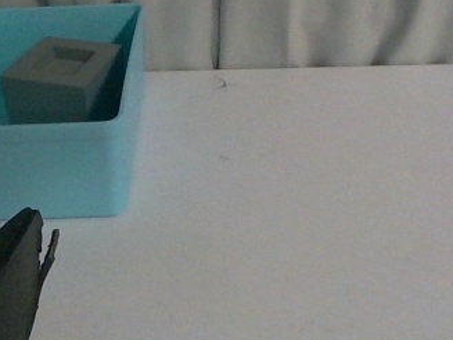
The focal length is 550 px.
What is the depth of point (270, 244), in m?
0.447
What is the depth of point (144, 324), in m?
0.385
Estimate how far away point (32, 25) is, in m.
0.623
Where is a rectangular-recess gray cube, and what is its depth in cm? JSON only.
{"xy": [54, 85], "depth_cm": 49.9}
